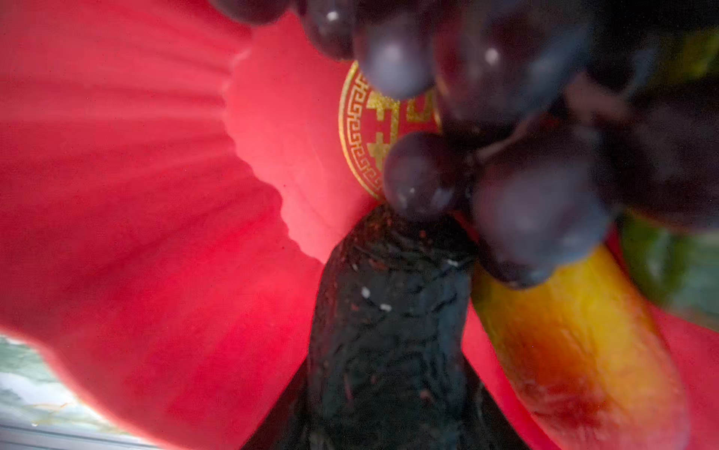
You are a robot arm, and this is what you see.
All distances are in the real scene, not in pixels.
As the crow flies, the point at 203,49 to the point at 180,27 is 0.6 centimeters.
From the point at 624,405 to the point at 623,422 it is 0.4 centimeters.
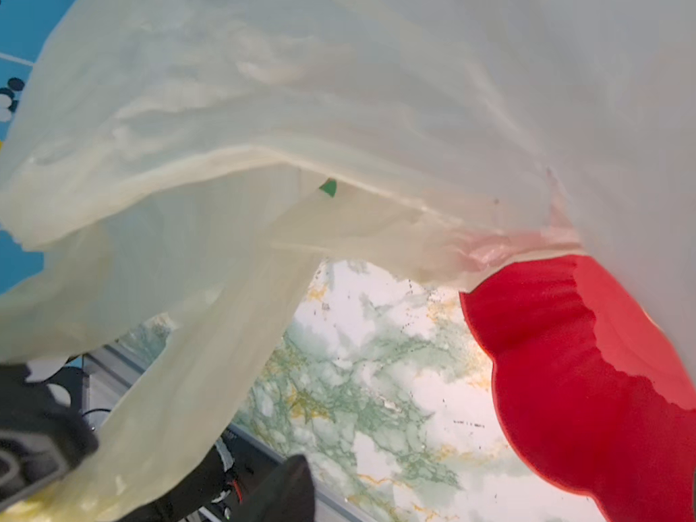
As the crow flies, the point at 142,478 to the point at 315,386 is 26.9 centimeters.
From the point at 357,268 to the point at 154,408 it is 22.0 centimeters.
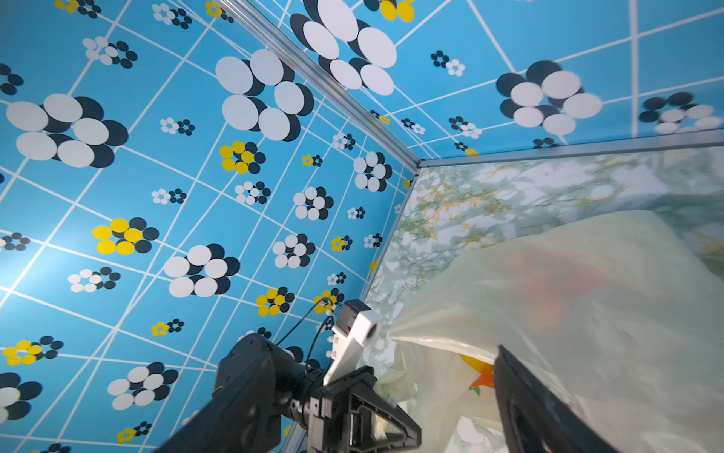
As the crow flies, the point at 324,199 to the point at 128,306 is 50.1 centimeters.
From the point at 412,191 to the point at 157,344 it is 77.0 centimeters.
